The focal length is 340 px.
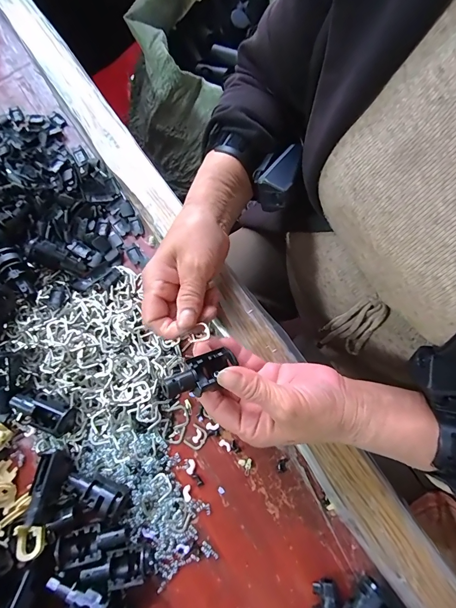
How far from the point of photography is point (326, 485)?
0.279 m

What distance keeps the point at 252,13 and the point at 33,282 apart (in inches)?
22.73

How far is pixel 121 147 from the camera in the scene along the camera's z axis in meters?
0.382

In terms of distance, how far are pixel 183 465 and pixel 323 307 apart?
8.18 inches

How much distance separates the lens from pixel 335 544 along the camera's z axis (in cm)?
27.1

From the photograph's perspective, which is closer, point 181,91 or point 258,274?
point 258,274

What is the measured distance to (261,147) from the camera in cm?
30.9

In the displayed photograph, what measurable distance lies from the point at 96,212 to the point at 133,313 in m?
0.124

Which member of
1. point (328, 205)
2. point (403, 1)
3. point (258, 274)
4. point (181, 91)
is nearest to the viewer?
point (403, 1)

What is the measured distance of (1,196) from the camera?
35.2 cm

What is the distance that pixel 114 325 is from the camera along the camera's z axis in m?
0.327

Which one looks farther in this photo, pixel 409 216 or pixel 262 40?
pixel 262 40

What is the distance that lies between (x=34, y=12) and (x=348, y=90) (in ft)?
1.599

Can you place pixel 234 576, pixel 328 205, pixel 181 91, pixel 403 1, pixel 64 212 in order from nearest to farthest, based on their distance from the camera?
1. pixel 403 1
2. pixel 328 205
3. pixel 234 576
4. pixel 64 212
5. pixel 181 91

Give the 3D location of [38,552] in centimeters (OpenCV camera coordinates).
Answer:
(-14.5, 18.9, 25.5)

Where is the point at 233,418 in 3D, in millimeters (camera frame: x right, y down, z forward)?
(4, 82, 240)

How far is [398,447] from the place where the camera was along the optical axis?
22.8 centimetres

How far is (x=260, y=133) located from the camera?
0.296 metres

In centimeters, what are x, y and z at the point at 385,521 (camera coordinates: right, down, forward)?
(12.4, 17.1, 26.3)

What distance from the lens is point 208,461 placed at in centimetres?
29.5

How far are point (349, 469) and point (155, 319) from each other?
20.1 cm

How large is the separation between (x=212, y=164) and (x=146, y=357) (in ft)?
0.607
